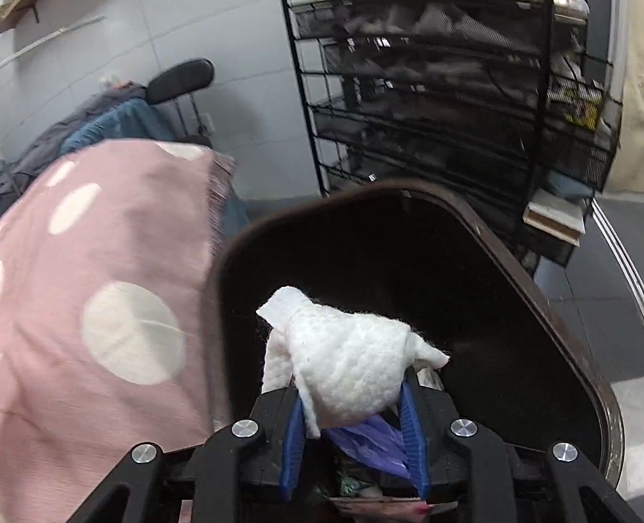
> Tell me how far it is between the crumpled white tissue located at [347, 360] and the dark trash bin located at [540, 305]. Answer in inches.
5.7 in.
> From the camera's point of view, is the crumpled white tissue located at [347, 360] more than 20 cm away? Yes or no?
No.
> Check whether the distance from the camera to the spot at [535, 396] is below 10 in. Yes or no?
Yes.
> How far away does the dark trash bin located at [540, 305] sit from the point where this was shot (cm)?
17.4 cm.
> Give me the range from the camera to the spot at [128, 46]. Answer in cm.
104.3 cm.
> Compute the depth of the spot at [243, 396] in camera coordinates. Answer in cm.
19.6 cm.
